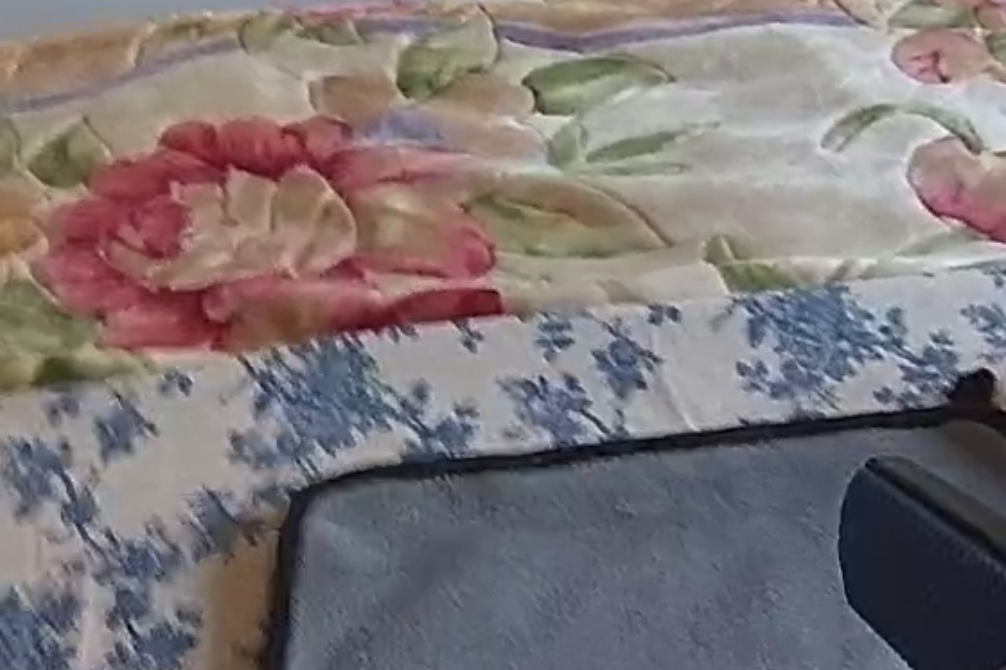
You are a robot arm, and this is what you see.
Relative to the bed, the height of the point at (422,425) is 0.0cm.
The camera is 33.5cm above the bed.
